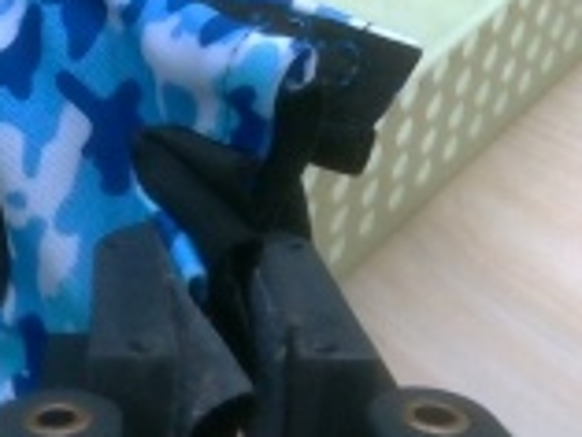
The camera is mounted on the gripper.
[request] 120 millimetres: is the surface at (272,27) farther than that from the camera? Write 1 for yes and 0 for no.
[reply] 0
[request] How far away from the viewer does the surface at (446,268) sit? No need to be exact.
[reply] ~299 millimetres
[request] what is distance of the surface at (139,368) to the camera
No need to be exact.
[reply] ~71 millimetres
